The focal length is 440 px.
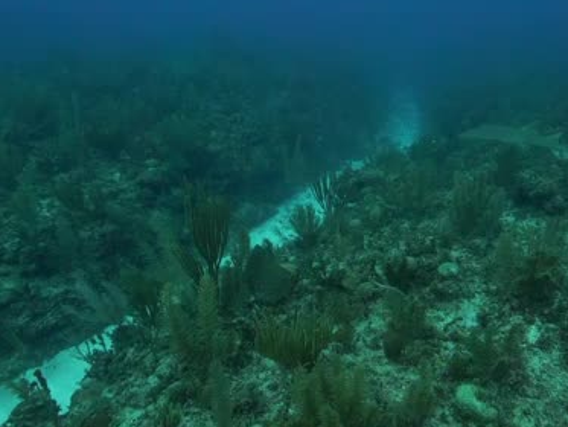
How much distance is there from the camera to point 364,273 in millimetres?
5600

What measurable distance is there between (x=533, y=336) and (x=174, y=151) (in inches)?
369

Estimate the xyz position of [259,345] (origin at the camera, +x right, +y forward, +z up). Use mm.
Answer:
(-215, 4280, -1270)

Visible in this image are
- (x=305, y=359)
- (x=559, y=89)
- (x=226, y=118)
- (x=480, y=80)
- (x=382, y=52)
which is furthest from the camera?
(x=382, y=52)

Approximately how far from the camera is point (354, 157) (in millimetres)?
15401

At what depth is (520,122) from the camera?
14378 mm

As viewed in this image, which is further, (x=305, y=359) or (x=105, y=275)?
(x=105, y=275)

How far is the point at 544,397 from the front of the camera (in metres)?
3.56

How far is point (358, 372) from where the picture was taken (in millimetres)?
3239

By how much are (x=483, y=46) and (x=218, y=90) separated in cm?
3529

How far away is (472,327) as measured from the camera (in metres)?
4.55

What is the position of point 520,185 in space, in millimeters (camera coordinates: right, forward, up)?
(4450, 7728, 534)

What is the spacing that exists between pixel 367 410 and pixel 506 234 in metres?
2.82

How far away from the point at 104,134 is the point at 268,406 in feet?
32.2

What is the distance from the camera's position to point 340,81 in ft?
72.7

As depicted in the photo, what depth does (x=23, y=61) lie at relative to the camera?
29.3m

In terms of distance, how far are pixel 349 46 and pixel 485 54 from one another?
40.1 ft

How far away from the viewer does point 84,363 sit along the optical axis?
704 cm

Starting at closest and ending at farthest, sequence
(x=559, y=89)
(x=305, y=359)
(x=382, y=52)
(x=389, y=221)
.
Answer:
(x=305, y=359)
(x=389, y=221)
(x=559, y=89)
(x=382, y=52)

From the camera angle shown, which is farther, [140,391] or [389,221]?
[389,221]

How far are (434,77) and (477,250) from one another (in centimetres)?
2556

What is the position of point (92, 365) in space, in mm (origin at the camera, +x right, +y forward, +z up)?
(-2409, 5951, -1936)

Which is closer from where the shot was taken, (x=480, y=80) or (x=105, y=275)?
(x=105, y=275)
